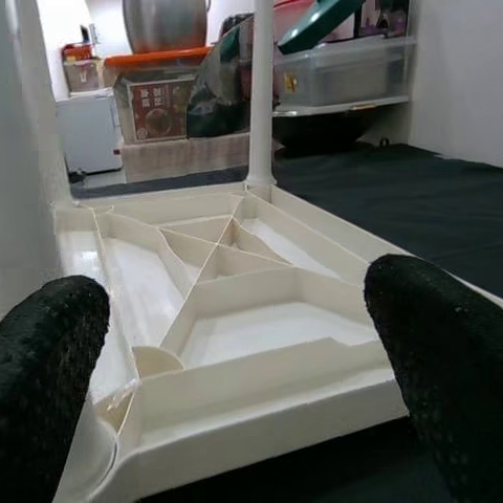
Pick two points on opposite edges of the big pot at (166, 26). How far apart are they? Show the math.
Actual size ≈ 24.9 cm
Endpoints: (126, 26), (206, 26)
Size in pixels = 206 − 126 = 80 px
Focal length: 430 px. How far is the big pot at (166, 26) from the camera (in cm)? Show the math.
Distance from the camera = focal length × actual size / size in pixels = 430 × 24.9 / 80 = 133.8 cm
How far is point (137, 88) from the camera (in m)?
1.28
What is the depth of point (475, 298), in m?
0.07
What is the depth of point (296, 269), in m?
0.34
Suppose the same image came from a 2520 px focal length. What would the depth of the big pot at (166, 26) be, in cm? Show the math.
Distance from the camera = focal length × actual size / size in pixels = 2520 × 24.9 / 80 = 784.4 cm
